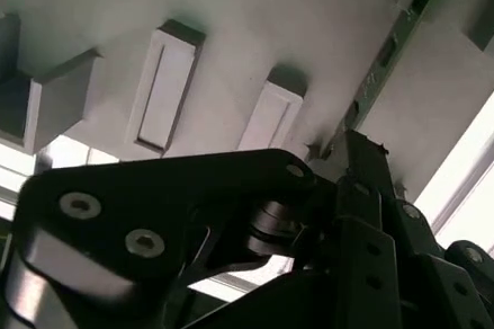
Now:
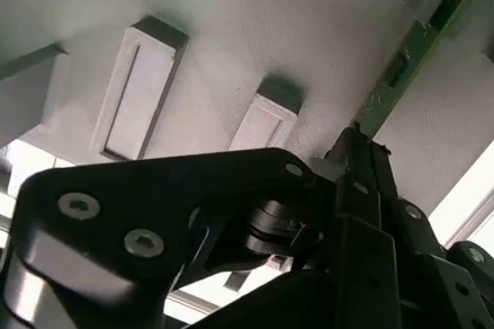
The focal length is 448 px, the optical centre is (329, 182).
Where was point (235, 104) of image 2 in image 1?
[249, 92]
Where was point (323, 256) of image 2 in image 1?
on the gripper
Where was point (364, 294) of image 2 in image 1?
on the gripper
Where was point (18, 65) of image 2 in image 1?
[64, 68]
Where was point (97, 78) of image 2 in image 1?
[128, 76]
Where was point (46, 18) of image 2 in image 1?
[84, 27]
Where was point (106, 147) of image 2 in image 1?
[139, 136]
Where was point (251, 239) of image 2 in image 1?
on the gripper
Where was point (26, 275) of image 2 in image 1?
on the gripper
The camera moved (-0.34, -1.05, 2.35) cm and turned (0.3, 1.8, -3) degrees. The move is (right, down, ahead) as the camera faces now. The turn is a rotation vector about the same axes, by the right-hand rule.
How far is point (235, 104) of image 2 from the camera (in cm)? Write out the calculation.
In image 1: (249, 92)
Lens distortion: small
With the camera's turn undone = (249, 92) rotated by (-0.3, -1.8, 3) degrees = (239, 89)
Disparity in y = 89 - 104 = -15 px
Pixels from centre = 89 - 182 = -93 px
Depth = (focal length · move down - pixels from centre · move ahead) / disparity = (448 · (-1.05) - (-93) · 2.35) / (-15) = (-470.4 - (-218.55)) / (-15) = -251.85 / (-15) = 16.8 cm
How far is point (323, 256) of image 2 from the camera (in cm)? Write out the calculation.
In image 1: it moves with the camera, so can't triangulate
Estimated depth ≈ 10.1 cm
